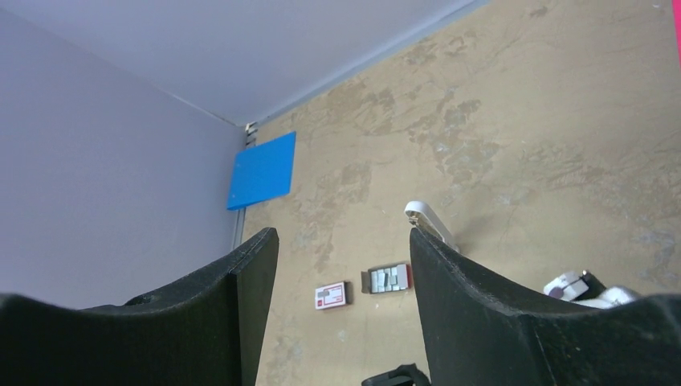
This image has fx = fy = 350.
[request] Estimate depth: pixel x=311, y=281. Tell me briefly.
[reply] About 65.2 cm.
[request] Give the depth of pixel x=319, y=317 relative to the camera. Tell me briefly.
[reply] Looks like 61.3 cm.
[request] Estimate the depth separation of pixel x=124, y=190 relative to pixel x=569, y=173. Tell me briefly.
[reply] 34.3 cm, approximately.
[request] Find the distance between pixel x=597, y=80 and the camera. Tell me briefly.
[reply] Roughly 42.6 cm.
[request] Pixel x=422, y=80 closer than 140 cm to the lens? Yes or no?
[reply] yes
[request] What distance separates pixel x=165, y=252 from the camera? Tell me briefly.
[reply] Roughly 80.0 cm from the viewpoint.
